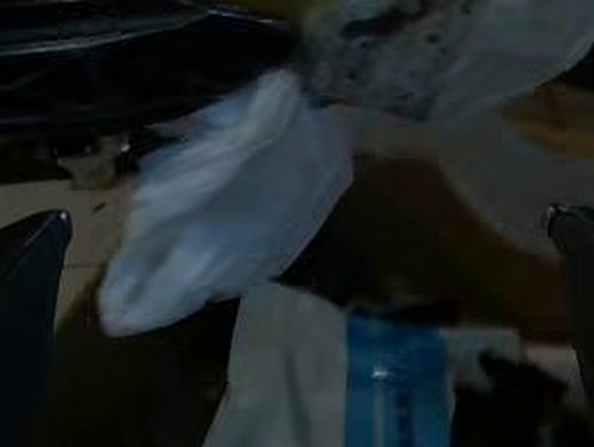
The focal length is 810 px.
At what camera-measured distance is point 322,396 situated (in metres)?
0.426

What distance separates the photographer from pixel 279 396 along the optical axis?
0.429m

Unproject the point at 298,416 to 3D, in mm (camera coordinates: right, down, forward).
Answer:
(0, 95, 420)

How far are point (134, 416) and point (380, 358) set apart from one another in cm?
13.6

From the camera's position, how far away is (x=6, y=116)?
5.47 inches

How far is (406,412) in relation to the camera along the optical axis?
417mm

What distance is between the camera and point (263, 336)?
453mm

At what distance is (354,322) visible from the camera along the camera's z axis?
45.8 cm

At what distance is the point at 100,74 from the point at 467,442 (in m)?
0.333

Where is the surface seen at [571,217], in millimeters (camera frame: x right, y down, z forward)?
(36, -1, 109)

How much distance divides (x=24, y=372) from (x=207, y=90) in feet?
0.200

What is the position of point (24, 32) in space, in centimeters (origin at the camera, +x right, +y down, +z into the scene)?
(-4.6, -3.2, 13.2)

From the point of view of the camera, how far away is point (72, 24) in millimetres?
131

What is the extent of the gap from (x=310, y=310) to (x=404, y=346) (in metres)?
0.055

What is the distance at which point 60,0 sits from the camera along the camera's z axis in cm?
13.2

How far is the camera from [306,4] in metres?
0.129
